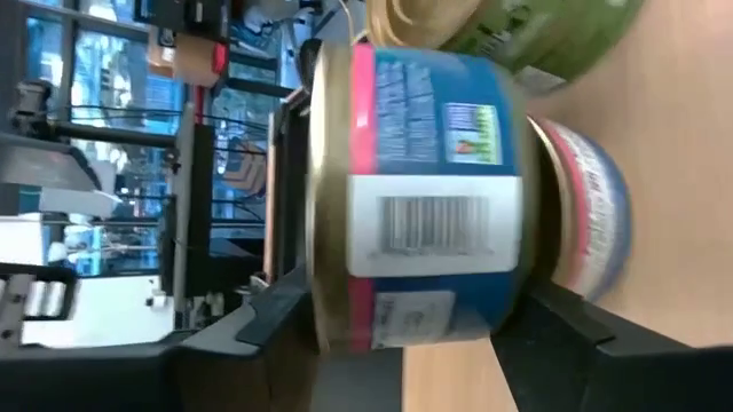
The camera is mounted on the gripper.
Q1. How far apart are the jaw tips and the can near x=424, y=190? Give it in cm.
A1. About 4 cm from the can near x=424, y=190.

